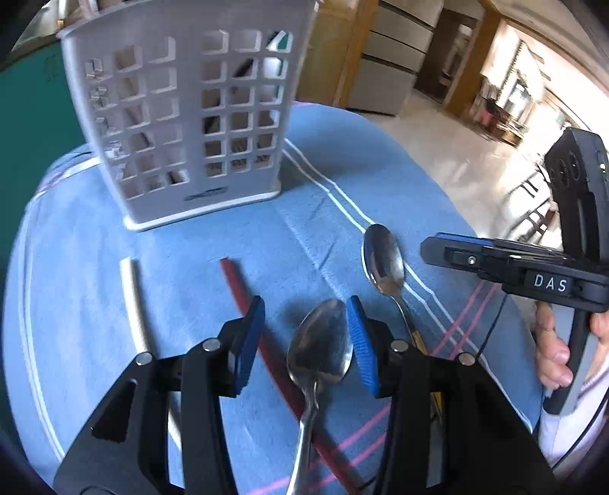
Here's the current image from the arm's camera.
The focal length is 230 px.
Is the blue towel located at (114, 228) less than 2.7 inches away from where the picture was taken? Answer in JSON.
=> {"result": false}
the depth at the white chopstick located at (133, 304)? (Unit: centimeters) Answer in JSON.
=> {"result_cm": 11.7}
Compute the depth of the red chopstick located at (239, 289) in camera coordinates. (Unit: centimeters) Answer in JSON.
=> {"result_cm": 14.3}
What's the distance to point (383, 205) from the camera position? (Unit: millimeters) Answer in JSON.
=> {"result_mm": 217}
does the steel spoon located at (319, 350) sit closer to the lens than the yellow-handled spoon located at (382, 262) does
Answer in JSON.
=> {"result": true}
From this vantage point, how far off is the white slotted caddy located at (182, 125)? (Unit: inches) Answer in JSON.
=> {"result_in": 4.3}
